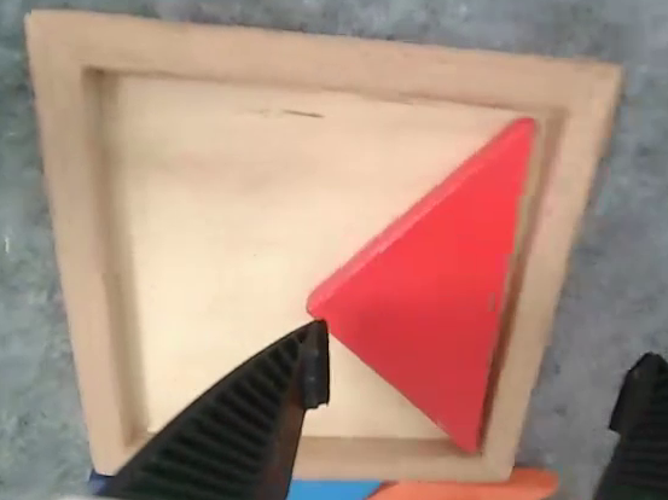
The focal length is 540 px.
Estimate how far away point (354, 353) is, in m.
0.147
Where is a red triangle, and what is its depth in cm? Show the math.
Pixel: (414, 304)
Endpoints: (350, 259), (504, 286)
Size in the image = √((504 − 350)² + (286 − 259)²) = 156 px
Real size ≈ 4.1 cm
Depth = focal length × real size / size in the image = 540 × 4.1 / 156 = 14.2 cm
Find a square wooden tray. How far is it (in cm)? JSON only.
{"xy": [224, 162], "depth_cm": 12.9}
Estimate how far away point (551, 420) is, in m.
0.168
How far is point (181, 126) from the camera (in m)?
0.126
